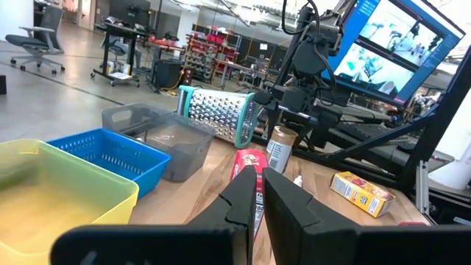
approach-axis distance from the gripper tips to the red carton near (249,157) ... 0.19 m
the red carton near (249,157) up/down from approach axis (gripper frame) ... 0.08 m down
